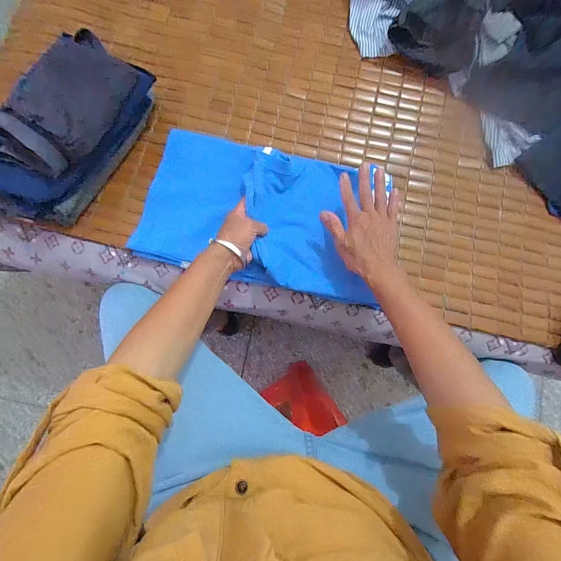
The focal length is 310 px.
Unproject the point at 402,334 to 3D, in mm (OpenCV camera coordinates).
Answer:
(142, 63, 356)

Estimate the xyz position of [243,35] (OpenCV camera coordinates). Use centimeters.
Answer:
(-6.9, -46.2, 57.5)

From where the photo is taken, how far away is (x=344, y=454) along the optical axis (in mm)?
386

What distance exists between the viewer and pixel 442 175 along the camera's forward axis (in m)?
0.542

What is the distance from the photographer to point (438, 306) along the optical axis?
0.477m

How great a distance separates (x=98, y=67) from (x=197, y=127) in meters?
0.153

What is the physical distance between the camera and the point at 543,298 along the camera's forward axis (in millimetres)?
488

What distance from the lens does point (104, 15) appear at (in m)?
0.563

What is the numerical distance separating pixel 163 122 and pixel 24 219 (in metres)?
0.271

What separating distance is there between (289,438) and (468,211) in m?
0.464

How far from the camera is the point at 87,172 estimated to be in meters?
0.461

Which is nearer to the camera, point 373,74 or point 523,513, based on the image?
point 523,513

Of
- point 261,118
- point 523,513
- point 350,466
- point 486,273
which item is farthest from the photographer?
point 261,118

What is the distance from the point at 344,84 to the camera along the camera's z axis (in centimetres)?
56.2

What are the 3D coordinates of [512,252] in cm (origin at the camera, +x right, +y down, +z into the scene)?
(38.0, -4.6, 50.1)

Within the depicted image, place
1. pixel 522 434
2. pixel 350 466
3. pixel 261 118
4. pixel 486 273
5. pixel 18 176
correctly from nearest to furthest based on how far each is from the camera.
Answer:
1. pixel 522 434
2. pixel 350 466
3. pixel 18 176
4. pixel 486 273
5. pixel 261 118

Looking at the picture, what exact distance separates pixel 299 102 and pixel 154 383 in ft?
1.723

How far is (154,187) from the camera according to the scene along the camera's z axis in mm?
490

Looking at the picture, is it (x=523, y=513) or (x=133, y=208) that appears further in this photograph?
(x=133, y=208)

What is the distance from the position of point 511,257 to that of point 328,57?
0.481 metres

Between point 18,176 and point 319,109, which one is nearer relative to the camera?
point 18,176

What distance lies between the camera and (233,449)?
0.374 meters

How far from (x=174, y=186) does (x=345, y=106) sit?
1.117 ft
